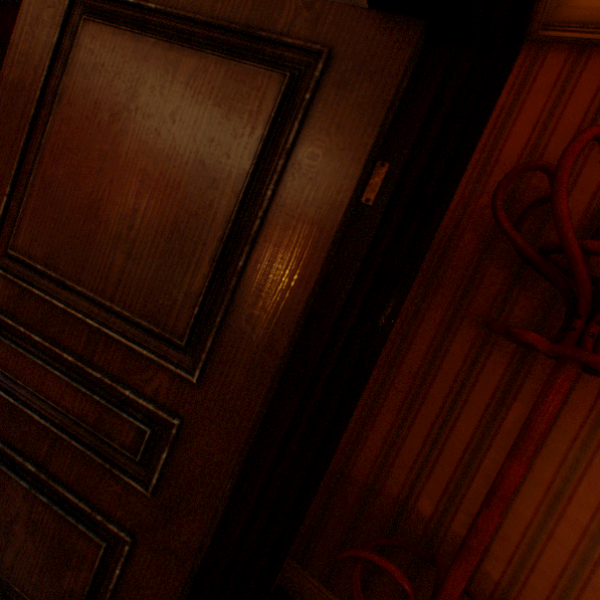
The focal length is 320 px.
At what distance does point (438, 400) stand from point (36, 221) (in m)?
1.72

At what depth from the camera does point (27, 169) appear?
1.05 m

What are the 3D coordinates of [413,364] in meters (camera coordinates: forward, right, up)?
(1.56, 0.55, -0.31)

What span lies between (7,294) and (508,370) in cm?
193

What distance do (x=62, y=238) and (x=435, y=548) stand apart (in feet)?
6.39

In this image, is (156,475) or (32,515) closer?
(156,475)

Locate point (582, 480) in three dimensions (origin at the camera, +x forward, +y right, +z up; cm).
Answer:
(127, 113, -72)

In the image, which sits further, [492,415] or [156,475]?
[492,415]

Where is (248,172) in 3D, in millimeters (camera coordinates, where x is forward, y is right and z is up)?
(843, -133, 333)

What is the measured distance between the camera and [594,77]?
53.5 inches

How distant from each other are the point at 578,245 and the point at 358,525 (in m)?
1.55

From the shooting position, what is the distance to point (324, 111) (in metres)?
0.80

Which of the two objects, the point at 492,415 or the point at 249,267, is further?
the point at 492,415

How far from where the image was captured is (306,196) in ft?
2.66

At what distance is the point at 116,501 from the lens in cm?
95

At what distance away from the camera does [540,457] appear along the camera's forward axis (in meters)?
1.33

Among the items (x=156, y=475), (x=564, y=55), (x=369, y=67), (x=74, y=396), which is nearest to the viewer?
(x=369, y=67)

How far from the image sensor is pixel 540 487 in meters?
1.32

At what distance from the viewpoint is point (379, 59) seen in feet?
2.52

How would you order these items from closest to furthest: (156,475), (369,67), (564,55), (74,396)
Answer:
(369,67) < (156,475) < (74,396) < (564,55)

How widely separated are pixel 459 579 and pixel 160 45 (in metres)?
1.85

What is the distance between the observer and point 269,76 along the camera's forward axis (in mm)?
830

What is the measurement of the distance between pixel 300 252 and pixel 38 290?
0.85 m
